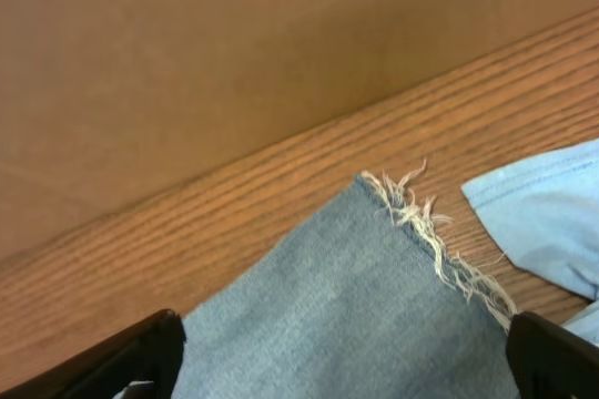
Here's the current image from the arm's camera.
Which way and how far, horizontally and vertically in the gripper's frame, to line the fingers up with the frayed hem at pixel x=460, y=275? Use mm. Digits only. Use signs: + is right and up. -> [60, -43]
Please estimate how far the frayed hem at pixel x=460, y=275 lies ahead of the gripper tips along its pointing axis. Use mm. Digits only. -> 82
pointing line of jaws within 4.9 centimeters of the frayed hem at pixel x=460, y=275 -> no
